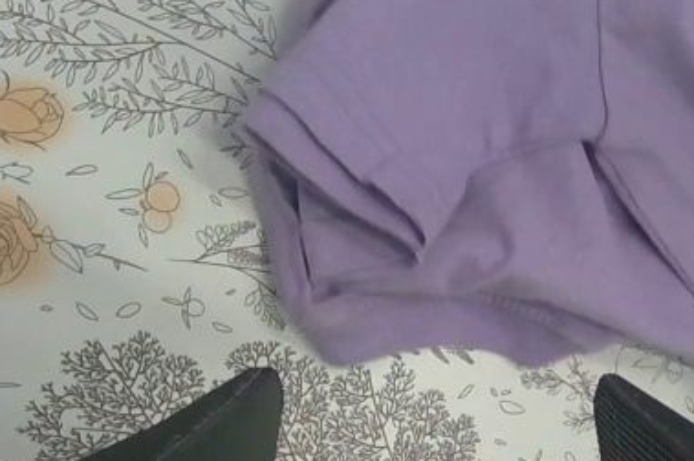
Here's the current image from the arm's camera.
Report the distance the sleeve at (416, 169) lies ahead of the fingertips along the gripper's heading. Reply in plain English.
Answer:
Approx. 9.4 cm.
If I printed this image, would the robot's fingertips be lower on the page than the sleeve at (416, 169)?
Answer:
Yes.
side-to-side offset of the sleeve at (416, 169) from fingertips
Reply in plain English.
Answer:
Estimate: 0.6 cm to the left.
